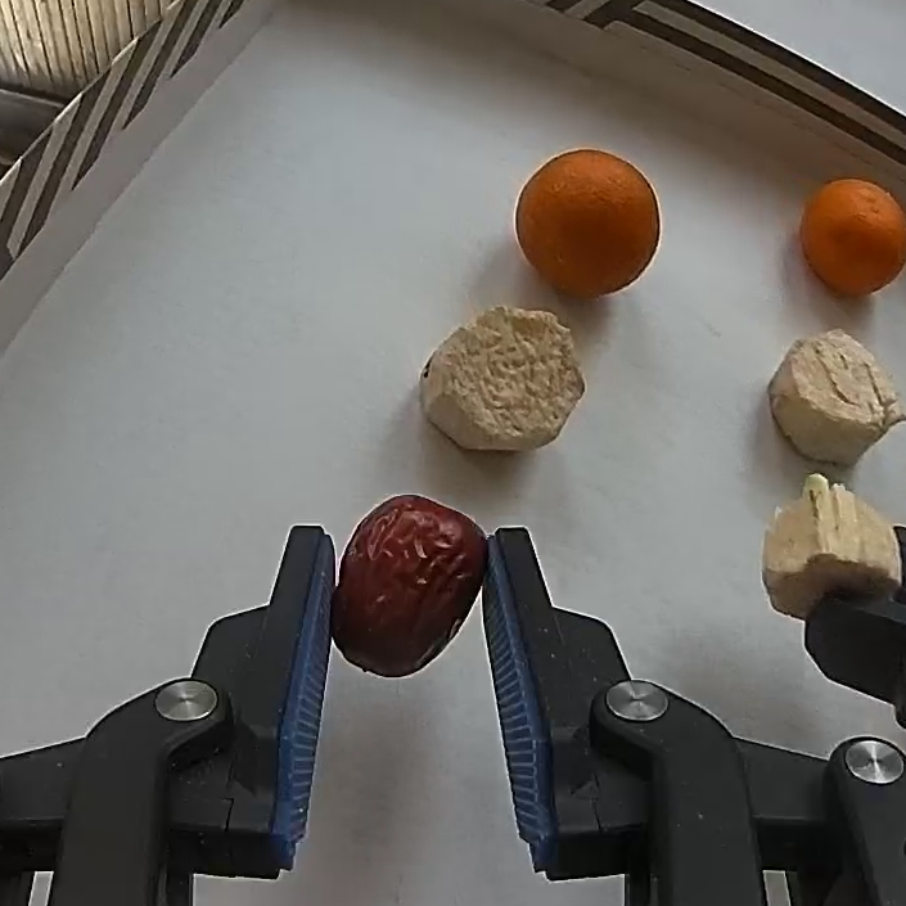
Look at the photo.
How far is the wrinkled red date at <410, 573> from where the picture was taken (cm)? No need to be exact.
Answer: Approximately 11 centimetres
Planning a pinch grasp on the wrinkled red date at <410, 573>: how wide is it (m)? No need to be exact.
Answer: Approximately 0.02 metres
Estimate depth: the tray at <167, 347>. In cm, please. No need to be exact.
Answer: Approximately 16 centimetres
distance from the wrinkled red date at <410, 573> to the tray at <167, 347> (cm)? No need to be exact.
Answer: Approximately 8 centimetres
